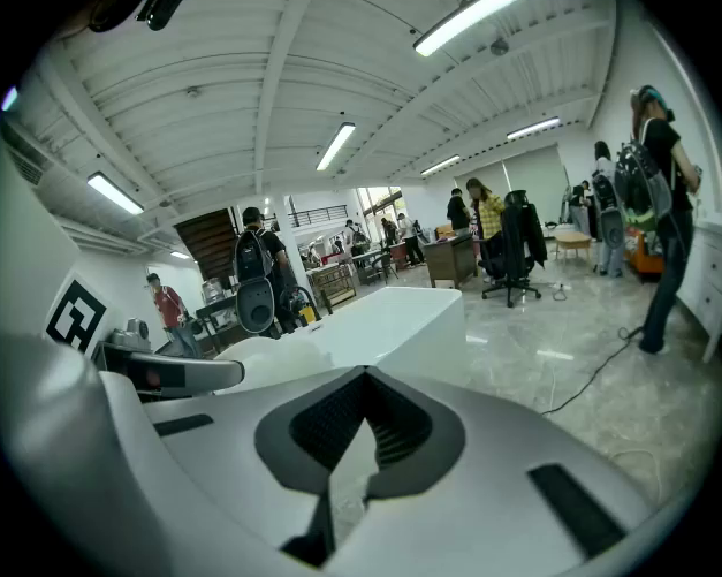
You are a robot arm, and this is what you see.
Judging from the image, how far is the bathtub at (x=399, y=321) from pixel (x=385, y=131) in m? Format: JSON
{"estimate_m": 2.93}
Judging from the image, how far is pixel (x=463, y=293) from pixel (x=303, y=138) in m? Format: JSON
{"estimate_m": 3.29}
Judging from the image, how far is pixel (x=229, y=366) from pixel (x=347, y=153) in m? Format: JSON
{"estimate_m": 3.86}
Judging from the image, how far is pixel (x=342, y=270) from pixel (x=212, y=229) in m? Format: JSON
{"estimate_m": 3.23}
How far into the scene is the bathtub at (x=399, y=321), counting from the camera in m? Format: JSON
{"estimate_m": 1.30}
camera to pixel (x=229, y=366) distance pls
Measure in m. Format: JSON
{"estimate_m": 0.13}
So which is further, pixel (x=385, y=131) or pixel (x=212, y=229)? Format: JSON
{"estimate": "pixel (x=212, y=229)"}
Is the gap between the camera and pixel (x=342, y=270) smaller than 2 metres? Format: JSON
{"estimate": false}
